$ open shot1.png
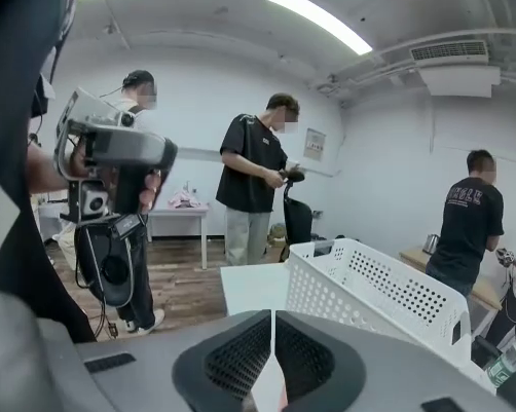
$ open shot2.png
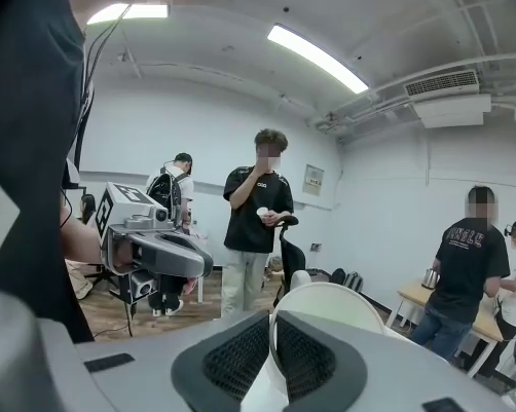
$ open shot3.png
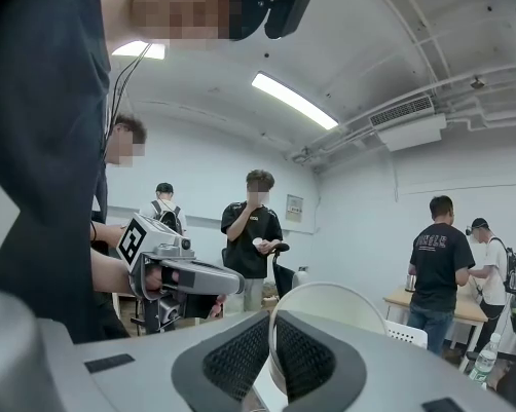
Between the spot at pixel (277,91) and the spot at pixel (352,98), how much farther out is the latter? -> roughly 0.35 m
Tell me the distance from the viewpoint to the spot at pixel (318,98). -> roughly 2.14 m
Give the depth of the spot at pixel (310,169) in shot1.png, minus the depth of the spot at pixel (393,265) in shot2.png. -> 1.20 m
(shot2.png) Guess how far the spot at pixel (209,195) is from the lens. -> roughly 2.46 m
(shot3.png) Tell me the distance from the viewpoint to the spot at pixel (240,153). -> roughly 2.91 m
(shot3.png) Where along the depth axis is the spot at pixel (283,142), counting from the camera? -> roughly 2.78 m
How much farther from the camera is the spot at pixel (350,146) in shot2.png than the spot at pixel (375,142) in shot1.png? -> 0.72 m
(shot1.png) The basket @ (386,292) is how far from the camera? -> roughly 0.29 m
